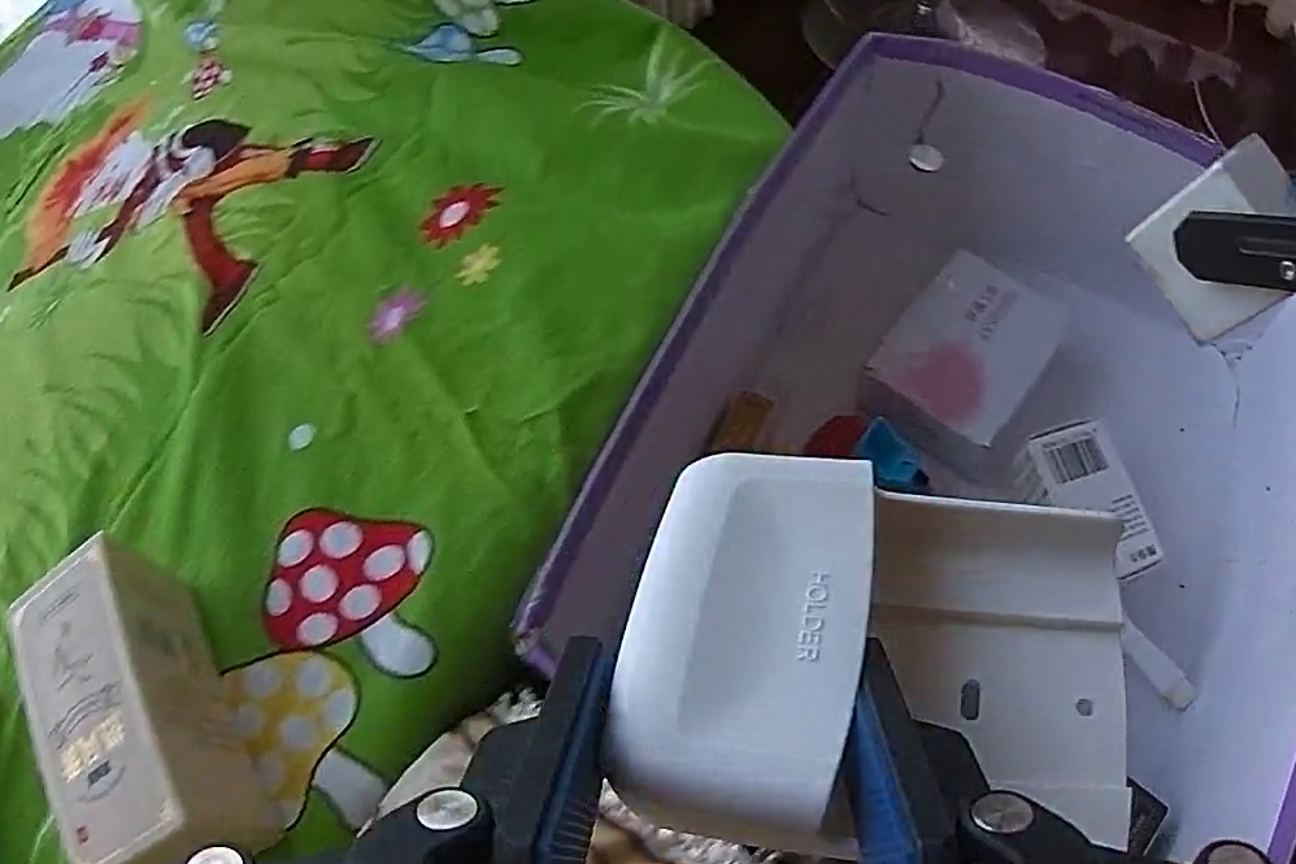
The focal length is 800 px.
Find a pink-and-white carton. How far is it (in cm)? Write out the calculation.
Location: (960, 363)
Edges: (898, 320), (1024, 398)
Apparent size = √((1024 − 898)² + (398 − 320)²) = 148 px
Physical size ≈ 6.5 cm
Distance = focal length × physical size / apparent size = 800 × 6.5 / 148 = 35.1 cm
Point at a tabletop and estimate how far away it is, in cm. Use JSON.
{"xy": [422, 355], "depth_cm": 26.7}
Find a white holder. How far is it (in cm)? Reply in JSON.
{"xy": [747, 629], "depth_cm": 11.1}
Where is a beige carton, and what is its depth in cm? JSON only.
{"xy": [101, 720], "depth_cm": 16.1}
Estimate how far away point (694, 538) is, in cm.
12.1
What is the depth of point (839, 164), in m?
0.362
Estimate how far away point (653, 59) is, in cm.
32.8
